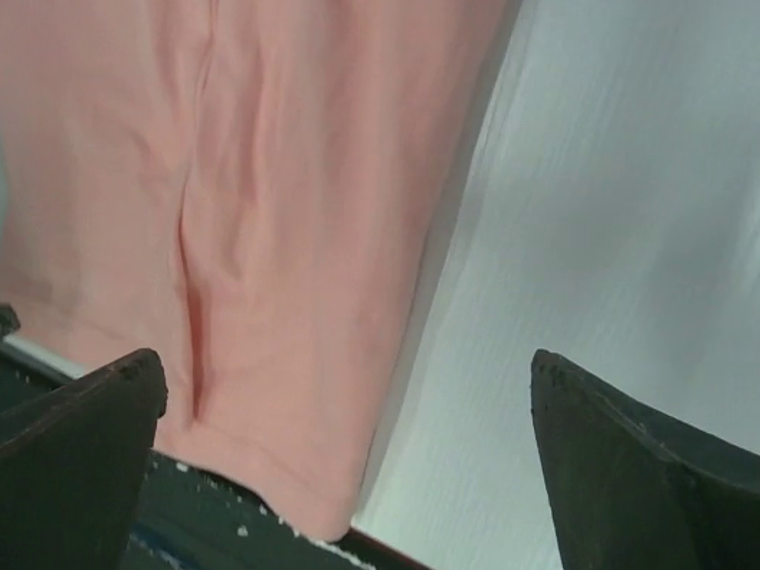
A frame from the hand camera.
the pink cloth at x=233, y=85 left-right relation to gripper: left
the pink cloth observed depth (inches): 8.8
